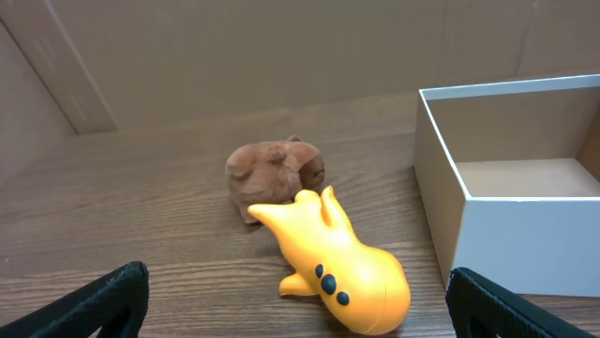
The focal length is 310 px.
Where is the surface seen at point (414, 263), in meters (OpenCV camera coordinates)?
(0.103, 0.084, 0.274)

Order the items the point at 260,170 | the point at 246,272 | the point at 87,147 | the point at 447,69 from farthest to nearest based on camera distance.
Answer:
the point at 87,147, the point at 447,69, the point at 260,170, the point at 246,272

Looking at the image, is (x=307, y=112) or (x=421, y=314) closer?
(x=421, y=314)

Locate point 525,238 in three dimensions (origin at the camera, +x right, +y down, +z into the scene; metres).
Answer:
(0.148, 0.045, 0.198)

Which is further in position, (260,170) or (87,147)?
(87,147)

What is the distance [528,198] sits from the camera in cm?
18.2

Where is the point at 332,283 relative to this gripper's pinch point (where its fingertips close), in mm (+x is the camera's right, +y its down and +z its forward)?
(22, 42, 109)

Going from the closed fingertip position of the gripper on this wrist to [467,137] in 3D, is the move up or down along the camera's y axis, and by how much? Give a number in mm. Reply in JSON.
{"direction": "up", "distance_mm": 72}

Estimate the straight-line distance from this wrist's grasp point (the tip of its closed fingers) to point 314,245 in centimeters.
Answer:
14.3

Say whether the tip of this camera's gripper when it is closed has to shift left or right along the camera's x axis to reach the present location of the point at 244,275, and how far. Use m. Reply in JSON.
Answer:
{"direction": "left", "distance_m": 0.054}

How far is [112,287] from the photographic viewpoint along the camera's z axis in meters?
0.076

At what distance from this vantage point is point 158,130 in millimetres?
620

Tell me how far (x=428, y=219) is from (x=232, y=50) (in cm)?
44.4

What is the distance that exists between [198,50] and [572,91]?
54.7 cm

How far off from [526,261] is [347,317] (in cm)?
13.2

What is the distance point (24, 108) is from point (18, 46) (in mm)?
113

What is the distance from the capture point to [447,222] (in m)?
0.236

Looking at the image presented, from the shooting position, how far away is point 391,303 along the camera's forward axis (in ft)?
0.649

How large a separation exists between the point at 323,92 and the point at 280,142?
0.938 ft

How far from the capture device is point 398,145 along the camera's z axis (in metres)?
0.433

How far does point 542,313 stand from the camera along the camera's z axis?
0.066 metres

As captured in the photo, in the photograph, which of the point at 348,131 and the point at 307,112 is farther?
the point at 307,112

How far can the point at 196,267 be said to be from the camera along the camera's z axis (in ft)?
1.019

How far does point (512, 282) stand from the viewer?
226 mm

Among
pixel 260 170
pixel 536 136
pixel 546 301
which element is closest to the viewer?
pixel 546 301

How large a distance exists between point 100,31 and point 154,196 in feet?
1.131

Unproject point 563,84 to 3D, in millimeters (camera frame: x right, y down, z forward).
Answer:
(268, -87, 307)
